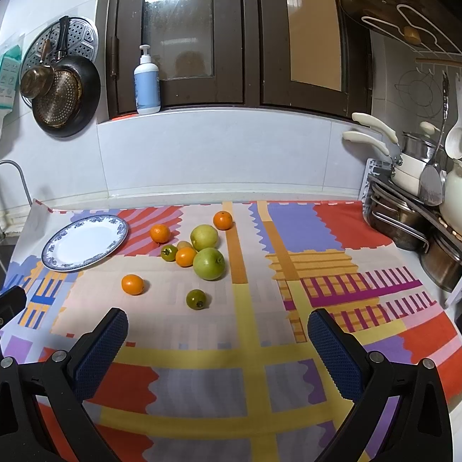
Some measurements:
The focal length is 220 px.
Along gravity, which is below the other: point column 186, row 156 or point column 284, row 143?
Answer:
point column 186, row 156
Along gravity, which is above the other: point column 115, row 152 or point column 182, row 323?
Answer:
point column 115, row 152
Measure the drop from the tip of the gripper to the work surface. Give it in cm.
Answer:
13.7
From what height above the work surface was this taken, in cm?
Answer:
24.1
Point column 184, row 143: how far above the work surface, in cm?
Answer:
16.4
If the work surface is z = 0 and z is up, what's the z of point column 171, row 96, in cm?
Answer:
28.6
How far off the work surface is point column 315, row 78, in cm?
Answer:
35.9
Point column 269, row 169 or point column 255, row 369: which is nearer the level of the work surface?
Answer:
point column 255, row 369
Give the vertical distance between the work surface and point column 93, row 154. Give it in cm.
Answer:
16.7
